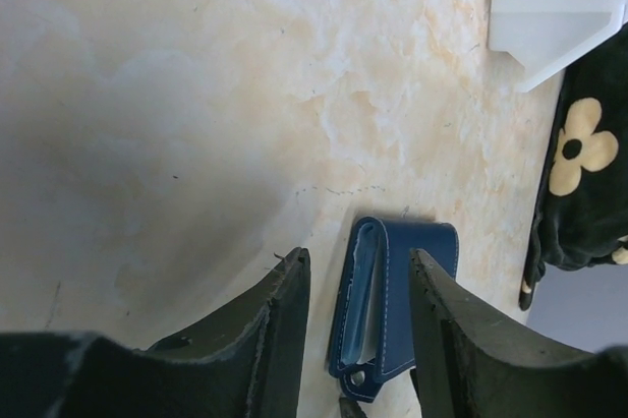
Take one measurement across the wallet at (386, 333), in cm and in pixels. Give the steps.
Physical size ≈ 8.9 cm
Endpoints: (373, 399), (409, 221)
Size in the image = sqrt((409 - 373)^2 + (399 - 221)^2) = 182 px
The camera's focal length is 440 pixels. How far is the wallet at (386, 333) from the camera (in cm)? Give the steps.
Depth = focal length * physical size / size in the image = 440 * 8.9 / 182 = 21.5 cm
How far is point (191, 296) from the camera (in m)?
0.134
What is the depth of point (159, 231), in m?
0.120
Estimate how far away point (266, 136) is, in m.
0.146
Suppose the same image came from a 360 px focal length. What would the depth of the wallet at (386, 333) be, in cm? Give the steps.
Depth = focal length * physical size / size in the image = 360 * 8.9 / 182 = 17.6 cm
